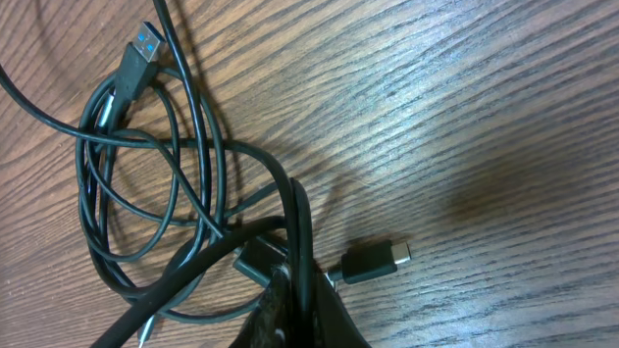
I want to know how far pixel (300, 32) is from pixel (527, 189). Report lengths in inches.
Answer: 4.0 in
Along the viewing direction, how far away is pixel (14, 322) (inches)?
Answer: 10.5 in
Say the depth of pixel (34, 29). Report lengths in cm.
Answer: 19.7 cm
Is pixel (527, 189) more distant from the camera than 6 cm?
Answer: yes
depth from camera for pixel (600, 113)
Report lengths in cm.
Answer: 9.6 cm
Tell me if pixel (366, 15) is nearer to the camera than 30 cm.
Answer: yes
